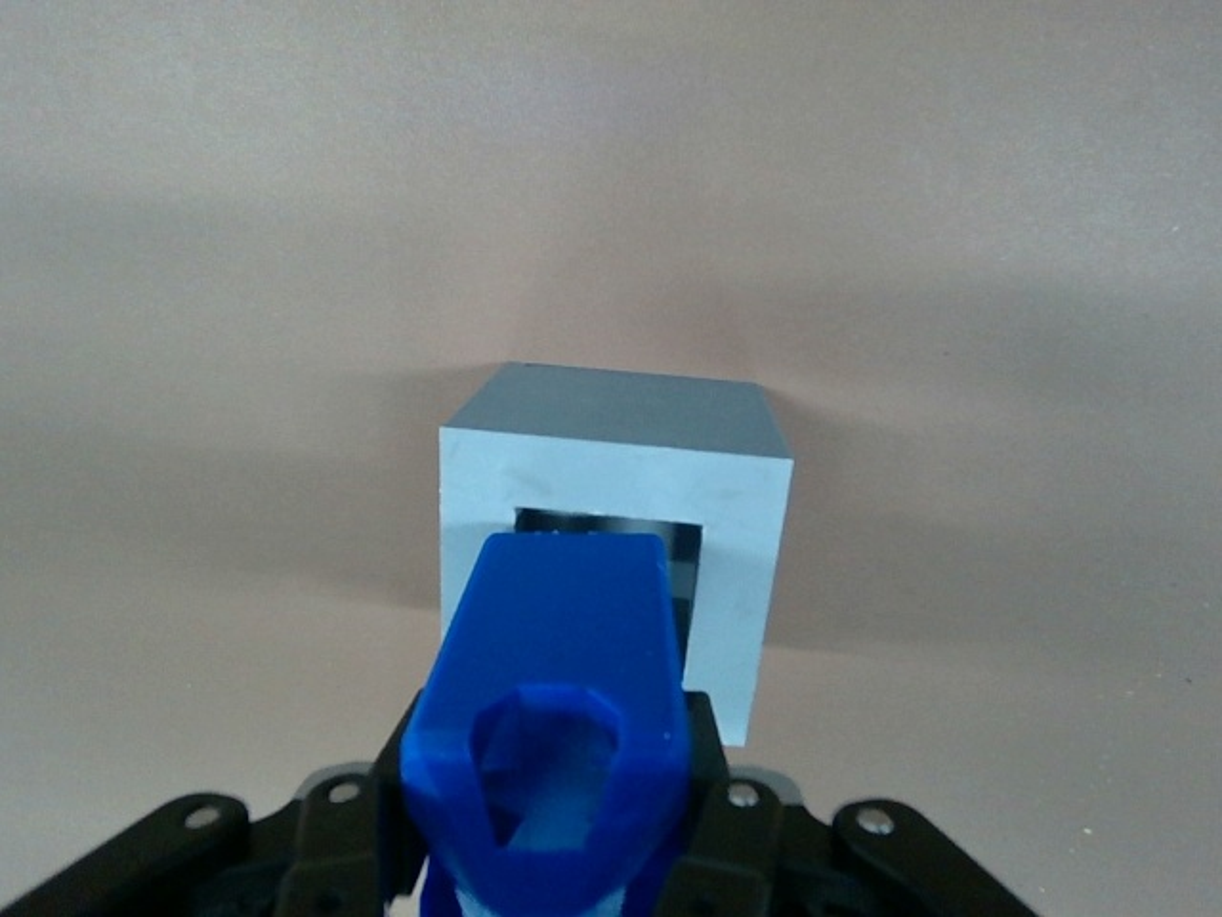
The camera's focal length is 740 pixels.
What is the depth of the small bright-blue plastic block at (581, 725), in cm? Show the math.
True size: about 4.6 cm
Edges: (409, 725), (686, 725)
Size in pixels = 686 - 409 = 277 px
Depth = focal length * true size / size in pixels = 740 * 4.6 / 277 = 12.3 cm
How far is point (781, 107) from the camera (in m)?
0.230
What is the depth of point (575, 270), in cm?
25.0
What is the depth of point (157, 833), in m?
0.097
